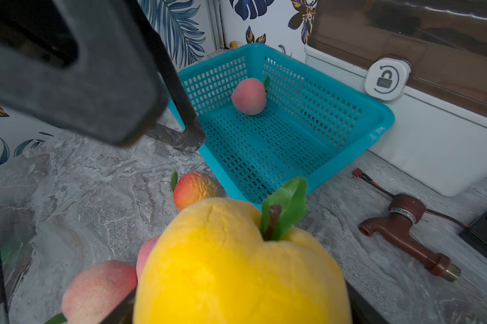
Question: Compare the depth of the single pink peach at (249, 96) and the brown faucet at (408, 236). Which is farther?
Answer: The single pink peach

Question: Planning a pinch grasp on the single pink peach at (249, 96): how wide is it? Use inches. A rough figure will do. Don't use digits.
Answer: Three inches

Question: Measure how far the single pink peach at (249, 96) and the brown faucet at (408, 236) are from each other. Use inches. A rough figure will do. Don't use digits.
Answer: Fourteen inches

